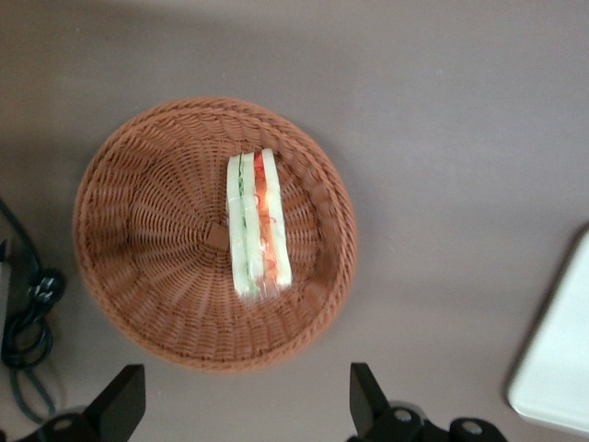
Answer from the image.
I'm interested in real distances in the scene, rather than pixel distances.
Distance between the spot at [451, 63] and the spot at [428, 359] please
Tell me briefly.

approx 0.344 meters

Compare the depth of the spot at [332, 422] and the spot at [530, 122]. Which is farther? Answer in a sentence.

That would be the spot at [332, 422].

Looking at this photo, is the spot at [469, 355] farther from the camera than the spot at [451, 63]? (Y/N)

Y

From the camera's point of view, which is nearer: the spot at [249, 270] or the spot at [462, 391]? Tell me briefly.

Going with the spot at [249, 270].

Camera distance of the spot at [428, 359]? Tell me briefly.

Approximately 0.443 meters.

